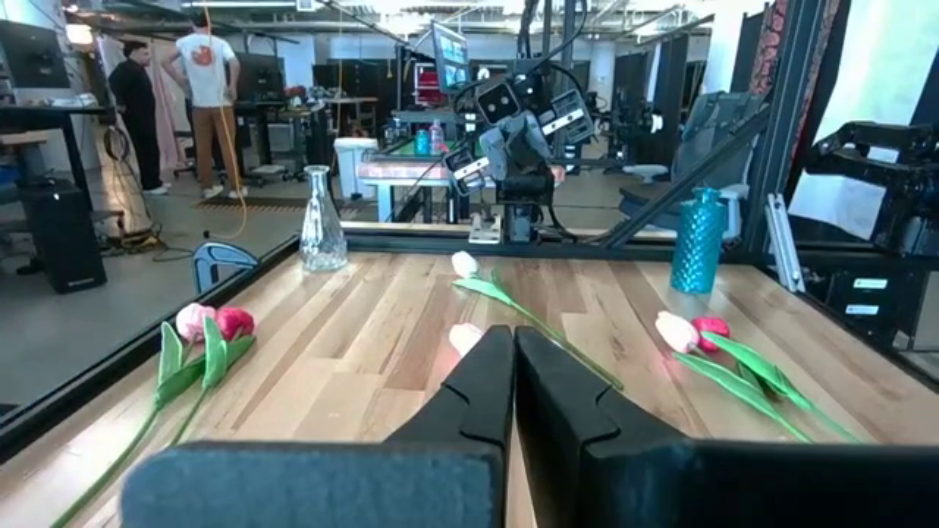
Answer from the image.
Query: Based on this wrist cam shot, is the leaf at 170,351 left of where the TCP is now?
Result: yes
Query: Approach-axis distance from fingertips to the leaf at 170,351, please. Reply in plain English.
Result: The fingertips would come level with the leaf at 170,351 after a forward move of 0.285 meters.
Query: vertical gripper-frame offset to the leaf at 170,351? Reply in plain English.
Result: In the wrist view, the vertical jog that puts the tool tip in line with the leaf at 170,351 is 0.165 meters down.
